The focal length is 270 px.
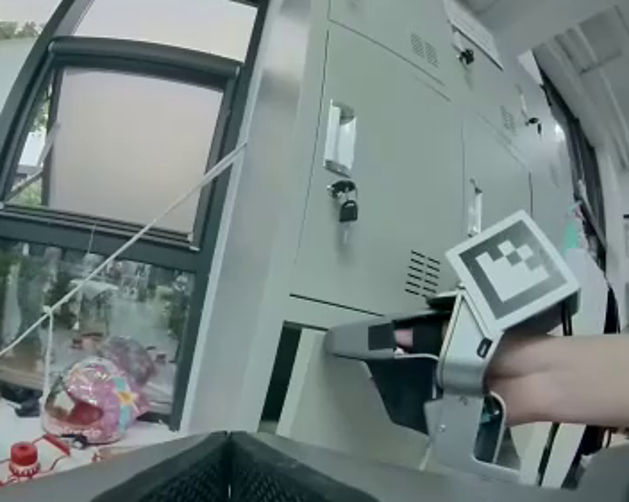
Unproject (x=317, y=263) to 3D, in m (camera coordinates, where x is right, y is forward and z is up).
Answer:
(0.004, 0.352, -0.016)

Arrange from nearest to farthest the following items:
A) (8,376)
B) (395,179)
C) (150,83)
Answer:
1. (395,179)
2. (8,376)
3. (150,83)

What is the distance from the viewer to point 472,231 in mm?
519

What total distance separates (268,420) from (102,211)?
1.087 m

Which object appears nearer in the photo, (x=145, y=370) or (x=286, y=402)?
(x=286, y=402)

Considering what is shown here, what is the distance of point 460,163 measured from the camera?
0.525 m

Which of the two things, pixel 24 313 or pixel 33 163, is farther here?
pixel 33 163

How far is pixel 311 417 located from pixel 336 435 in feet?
0.194

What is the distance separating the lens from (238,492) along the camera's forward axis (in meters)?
0.077

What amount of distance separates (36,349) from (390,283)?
1.319 metres

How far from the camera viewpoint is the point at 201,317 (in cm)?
95.3

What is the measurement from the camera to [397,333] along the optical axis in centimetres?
21.2

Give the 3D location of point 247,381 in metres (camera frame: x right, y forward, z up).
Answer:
(-0.075, 0.295, -0.158)

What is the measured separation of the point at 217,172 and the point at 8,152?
38.06 inches

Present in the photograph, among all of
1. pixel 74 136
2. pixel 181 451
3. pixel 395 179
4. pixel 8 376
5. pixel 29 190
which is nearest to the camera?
pixel 181 451

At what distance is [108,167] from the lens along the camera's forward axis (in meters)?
0.937

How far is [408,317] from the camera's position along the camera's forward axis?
210 mm

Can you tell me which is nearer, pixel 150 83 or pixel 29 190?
pixel 29 190

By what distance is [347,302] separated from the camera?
0.369 m

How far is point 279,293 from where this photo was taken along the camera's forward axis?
0.323m

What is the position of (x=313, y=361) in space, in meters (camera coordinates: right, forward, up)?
(0.004, 0.338, -0.142)

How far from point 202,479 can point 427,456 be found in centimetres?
56.1

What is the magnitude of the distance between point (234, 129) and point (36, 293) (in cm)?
111.9
